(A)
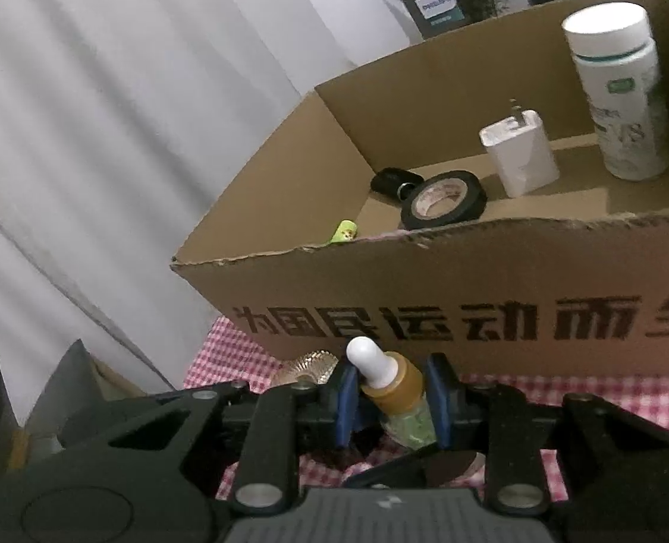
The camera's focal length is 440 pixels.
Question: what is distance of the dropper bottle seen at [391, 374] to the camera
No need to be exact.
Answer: 126 mm or so.

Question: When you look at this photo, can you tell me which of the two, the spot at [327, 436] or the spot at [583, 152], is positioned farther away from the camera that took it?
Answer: That's the spot at [583, 152].

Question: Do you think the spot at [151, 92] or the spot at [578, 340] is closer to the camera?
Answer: I'd say the spot at [578, 340].

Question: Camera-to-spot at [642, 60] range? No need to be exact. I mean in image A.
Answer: Close to 179 mm.

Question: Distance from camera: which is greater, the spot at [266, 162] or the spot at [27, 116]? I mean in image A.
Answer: Looks like the spot at [27, 116].

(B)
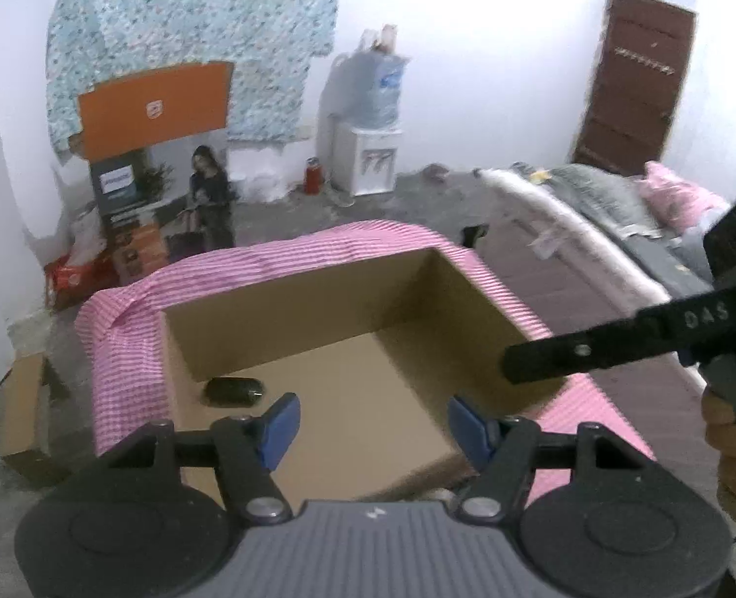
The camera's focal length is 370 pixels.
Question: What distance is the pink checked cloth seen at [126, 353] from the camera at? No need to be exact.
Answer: I'd say 381 mm.

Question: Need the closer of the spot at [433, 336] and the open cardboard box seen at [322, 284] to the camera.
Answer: It looks like the open cardboard box seen at [322, 284] is nearer.

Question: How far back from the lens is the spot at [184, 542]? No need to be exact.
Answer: Its depth is about 45 mm.

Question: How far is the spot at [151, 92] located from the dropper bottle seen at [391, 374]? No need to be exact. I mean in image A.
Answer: That's roughly 1320 mm.

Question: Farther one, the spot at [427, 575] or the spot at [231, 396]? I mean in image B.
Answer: Farther: the spot at [231, 396]

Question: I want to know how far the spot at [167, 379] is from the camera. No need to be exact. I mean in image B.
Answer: About 247 mm from the camera.

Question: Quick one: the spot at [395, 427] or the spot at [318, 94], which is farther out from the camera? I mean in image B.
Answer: The spot at [318, 94] is further away.

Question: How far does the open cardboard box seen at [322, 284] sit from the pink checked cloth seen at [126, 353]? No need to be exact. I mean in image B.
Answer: About 265 mm, straight-line.

